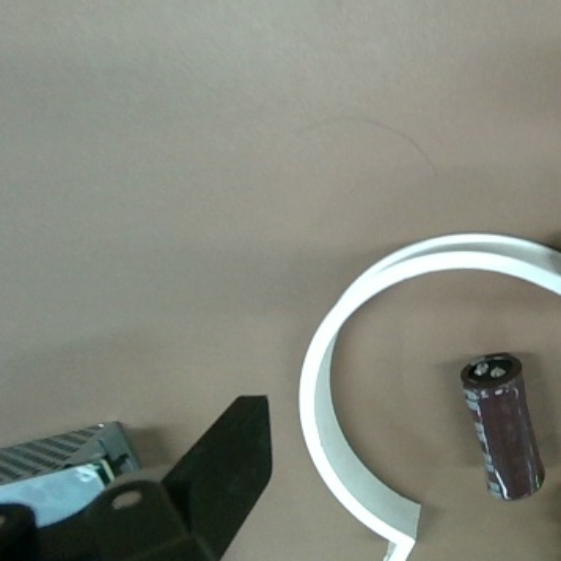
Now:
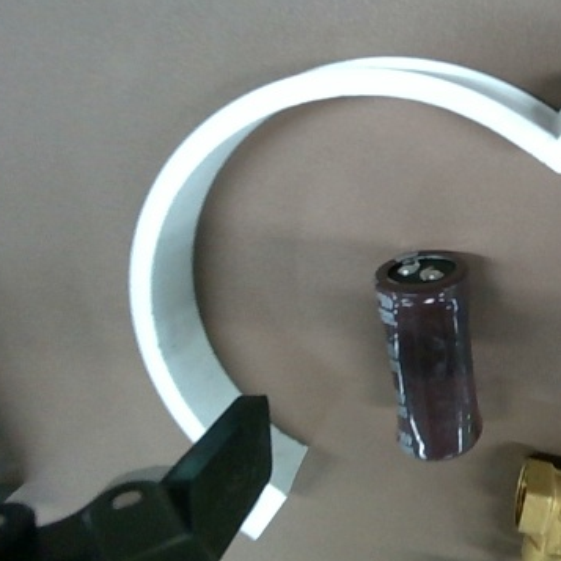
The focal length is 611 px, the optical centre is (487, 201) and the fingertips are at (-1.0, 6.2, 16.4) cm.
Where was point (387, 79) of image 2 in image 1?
[449, 257]
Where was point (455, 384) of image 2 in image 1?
[523, 444]
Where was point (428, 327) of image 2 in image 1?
[499, 408]
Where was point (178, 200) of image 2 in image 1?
[327, 351]
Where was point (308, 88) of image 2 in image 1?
[399, 271]
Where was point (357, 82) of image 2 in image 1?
[430, 262]
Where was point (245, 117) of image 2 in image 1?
[362, 295]
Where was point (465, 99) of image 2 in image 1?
[502, 262]
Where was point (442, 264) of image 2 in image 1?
[503, 364]
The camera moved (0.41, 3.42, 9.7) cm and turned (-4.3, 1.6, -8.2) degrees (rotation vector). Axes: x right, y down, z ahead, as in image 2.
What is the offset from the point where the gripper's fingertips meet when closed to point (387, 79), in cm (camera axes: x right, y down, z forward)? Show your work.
Match in image 1: (449, 257)
Lens distortion: small
Corrected for the turn = (449, 257) rotated by (4.3, -1.6, 8.2) degrees = (428, 204)
Parallax in y = 204 - 79 = 125 px
Pixels from centre = 204 - 201 = 3 px
Depth = (focal length · move down - pixels from centre · move ahead) / parallax = (611 · 3.42 - 3 · 9.7) / 125 = (2089.62 - 29.1) / 125 = 2060.52 / 125 = 16.5 cm
Right of the camera = (x - centre x) · depth / focal length = (387 - 487) · 16.5 / 611 = -2.7 cm
Down from the camera = (y - centre y) · depth / focal length = (79 - 201) · 16.5 / 611 = -3.3 cm
From the fingertips = (right, down, depth) - fingertips = (-2.7, -3.3, 16.5) - (-1.0, 6.2, 16.4) = (-1.7, -9.5, 0.1) cm
Between the fingers? no
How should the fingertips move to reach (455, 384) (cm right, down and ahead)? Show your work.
Match in image 1: (523, 444)
Lens distortion: small
Corrected for the turn = (523, 444) rotated by (4.3, -1.6, 8.2) degrees = (474, 394)
Parallax in x = 474 - 455 = 19 px
Pixels from centre = 474 - 487 = -13 px
Depth = (focal length · move right - pixels from centre · move ahead) / parallax = (611 · 0.41 - (-13) · 9.7) / 19 = (250.51 - (-126.1)) / 19 = 376.61 / 19 = 19.8 cm
Right of the camera = (x - centre x) · depth / focal length = (455 - 487) · 19.8 / 611 = -1.0 cm
Down from the camera = (y - centre y) · depth / focal length = (384 - 201) · 19.8 / 611 = 5.9 cm
From the fingertips = (right, down, depth) - fingertips = (-1.0, 5.9, 19.8) - (-1.0, 6.2, 16.4) = (0.0, -0.3, 3.4) cm
Between the fingers? no
